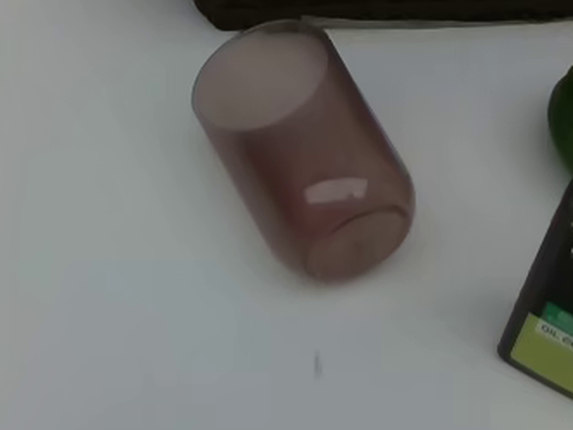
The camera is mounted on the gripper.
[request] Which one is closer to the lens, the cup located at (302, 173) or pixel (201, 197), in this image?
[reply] cup located at (302, 173)
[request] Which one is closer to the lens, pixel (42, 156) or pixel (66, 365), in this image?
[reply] pixel (66, 365)
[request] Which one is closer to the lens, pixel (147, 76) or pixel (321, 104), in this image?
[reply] pixel (321, 104)
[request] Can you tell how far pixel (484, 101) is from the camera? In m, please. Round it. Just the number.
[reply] 0.52
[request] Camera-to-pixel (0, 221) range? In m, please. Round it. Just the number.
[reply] 0.45
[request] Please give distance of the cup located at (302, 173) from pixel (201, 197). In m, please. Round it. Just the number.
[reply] 0.08
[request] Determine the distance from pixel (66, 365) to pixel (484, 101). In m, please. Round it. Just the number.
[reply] 0.24
